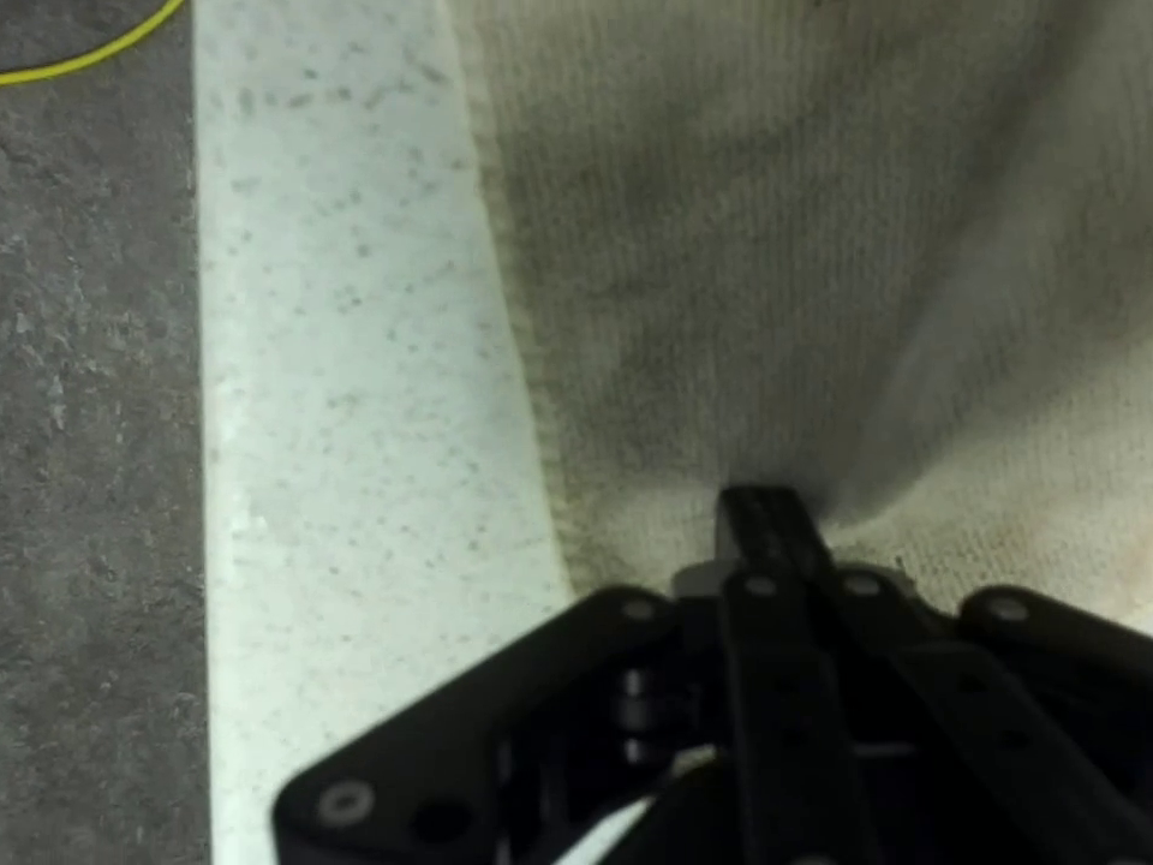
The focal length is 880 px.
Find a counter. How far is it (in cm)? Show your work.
Pixel: (362, 359)
Opposite edges: (206, 433), (529, 426)
Size in pixels = √((529 − 206)² + (433 − 426)²) = 323 px
Real size ≈ 5.1 cm
Depth = focal length × real size ÷ size in pixels = 880 × 5.1 ÷ 323 = 13.9 cm
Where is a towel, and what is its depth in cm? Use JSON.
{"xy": [685, 264], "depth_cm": 14.1}
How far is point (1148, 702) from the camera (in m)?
0.103
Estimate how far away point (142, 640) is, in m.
1.285
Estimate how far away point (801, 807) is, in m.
0.077
